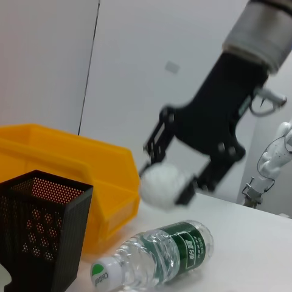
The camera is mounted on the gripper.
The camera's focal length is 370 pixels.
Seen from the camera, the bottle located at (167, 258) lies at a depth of 41.6 cm.
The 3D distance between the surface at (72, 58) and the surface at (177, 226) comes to 48.4 cm.
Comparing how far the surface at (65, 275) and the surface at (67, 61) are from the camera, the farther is the surface at (67, 61).
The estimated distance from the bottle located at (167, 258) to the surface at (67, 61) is 51.7 cm.
